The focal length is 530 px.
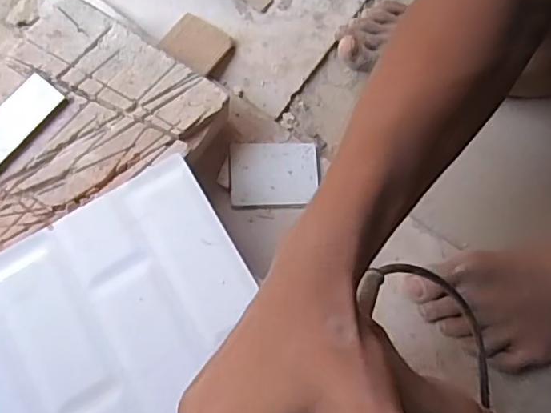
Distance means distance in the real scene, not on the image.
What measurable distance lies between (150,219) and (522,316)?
1.115 ft

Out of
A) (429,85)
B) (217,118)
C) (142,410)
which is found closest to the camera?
(429,85)

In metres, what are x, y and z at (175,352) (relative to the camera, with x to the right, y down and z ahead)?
(-0.079, 0.110, 0.429)

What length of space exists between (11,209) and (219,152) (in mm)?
200

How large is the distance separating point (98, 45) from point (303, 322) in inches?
13.67

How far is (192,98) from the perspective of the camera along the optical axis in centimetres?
47.2

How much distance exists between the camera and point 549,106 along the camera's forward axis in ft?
1.995

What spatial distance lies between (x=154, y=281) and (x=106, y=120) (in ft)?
0.488

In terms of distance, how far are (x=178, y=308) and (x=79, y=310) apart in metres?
0.077

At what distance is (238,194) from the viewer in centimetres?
53.2

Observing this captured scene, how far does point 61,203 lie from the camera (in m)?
0.445

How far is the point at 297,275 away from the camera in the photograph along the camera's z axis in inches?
10.27

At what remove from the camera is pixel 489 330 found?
527 millimetres

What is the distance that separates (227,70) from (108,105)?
6.03 inches

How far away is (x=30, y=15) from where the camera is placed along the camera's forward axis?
2.166 feet

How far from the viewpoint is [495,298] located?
20.50 inches

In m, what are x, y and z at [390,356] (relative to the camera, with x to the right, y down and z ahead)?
(0.058, 0.076, 0.304)

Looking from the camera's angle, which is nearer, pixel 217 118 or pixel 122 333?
pixel 122 333

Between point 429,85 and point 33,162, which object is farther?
point 33,162

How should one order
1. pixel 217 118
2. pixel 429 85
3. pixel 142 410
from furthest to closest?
1. pixel 217 118
2. pixel 142 410
3. pixel 429 85

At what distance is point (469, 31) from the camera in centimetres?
29.8

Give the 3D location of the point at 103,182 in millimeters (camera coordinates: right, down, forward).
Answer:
(-150, -22, 452)

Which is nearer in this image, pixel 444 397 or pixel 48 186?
pixel 444 397
